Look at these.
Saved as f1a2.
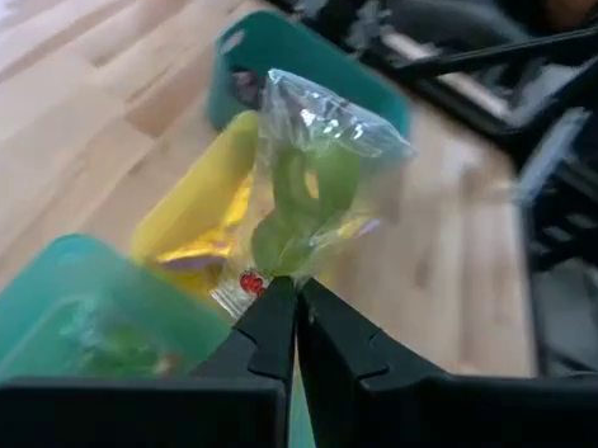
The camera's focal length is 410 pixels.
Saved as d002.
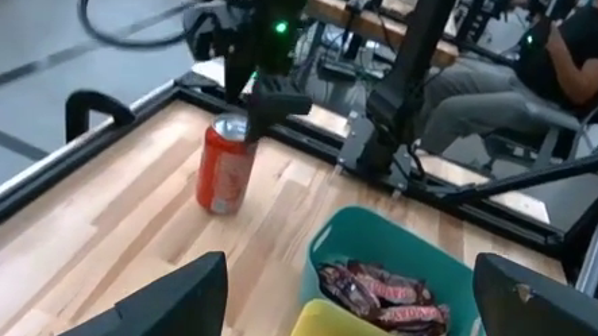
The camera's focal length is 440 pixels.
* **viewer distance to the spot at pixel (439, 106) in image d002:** 175.1 cm.
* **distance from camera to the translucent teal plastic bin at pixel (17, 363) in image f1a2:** 22.4 cm.
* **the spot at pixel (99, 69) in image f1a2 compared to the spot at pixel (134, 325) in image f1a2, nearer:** The spot at pixel (134, 325) in image f1a2.
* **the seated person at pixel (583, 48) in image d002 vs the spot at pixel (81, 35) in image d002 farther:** The spot at pixel (81, 35) in image d002.
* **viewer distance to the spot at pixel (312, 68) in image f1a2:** 48.0 cm.
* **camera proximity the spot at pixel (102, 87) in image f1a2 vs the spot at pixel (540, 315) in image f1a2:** The spot at pixel (102, 87) in image f1a2.
